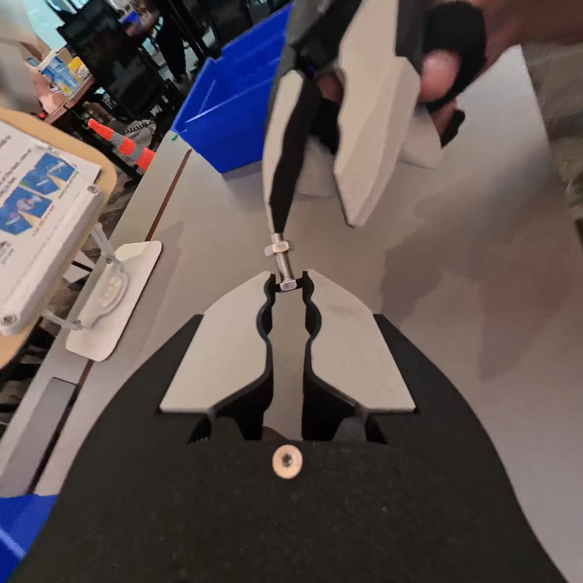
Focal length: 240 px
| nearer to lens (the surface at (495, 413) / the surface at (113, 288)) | the surface at (495, 413) |
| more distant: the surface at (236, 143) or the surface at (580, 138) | the surface at (580, 138) |
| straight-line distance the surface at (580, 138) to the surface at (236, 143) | 127.7 centimetres |
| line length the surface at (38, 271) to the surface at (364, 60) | 38.1 centimetres |
